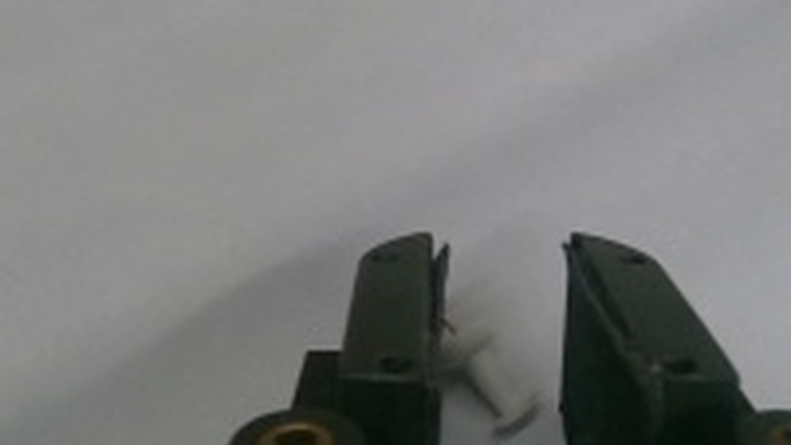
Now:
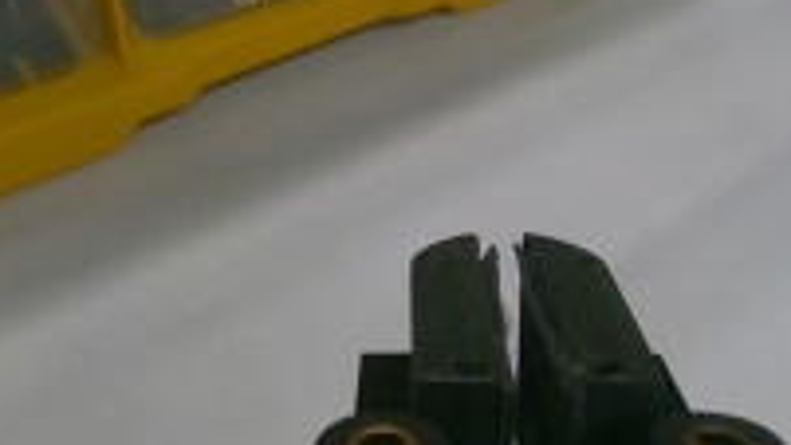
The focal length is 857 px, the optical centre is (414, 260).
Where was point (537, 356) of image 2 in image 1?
on the gripper
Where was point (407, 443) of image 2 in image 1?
on the gripper
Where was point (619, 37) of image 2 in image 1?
out of view
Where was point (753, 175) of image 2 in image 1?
out of view
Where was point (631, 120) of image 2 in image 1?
out of view
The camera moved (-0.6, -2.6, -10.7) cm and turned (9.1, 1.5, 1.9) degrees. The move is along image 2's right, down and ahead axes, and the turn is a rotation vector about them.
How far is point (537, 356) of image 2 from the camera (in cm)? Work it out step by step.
Same point in image 1: it moves with the camera, so can't triangulate
Depth by eye: about 9.1 cm
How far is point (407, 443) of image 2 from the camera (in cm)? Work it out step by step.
Same point in image 1: it moves with the camera, so can't triangulate
Depth by eye: about 7.2 cm
